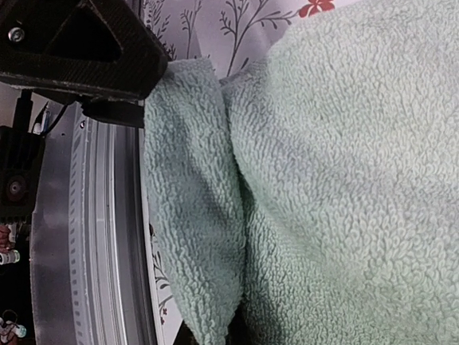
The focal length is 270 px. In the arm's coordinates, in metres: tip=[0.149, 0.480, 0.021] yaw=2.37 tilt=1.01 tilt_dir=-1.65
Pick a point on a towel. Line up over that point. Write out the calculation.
Towel: at (304, 180)
Where the gripper would land: (228, 315)
Offset right in the image: about 0.042 m
Offset up in the image: about 0.045 m
Image right, in the arm's axes = (cos(yaw), sin(yaw)) = (cos(2.37), sin(2.37)) = (-0.717, 0.697)
Image up, in the arm's axes = (-sin(yaw), cos(yaw)) = (-0.697, -0.717)
Move = offset right * image right + offset up * image up = 0.042 * (-0.717, 0.697) + 0.045 * (-0.697, -0.717) = (-0.061, -0.003) m
Target = tip + move = (0.149, 0.480) + (-0.061, -0.003) = (0.088, 0.477) m
Distance to move = sqrt((-0.061)^2 + (-0.003)^2) = 0.061 m
Lined up before moving (within 0.02 m)? 0.061 >= 0.02, so no
